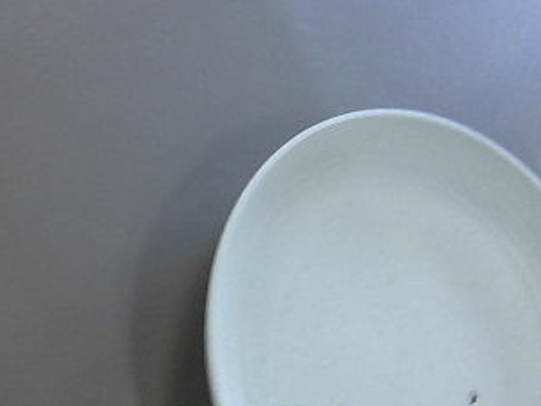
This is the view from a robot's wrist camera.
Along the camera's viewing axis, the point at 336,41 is 40 centimeters out.
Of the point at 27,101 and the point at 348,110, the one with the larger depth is the point at 348,110.
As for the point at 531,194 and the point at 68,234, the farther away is the point at 531,194.
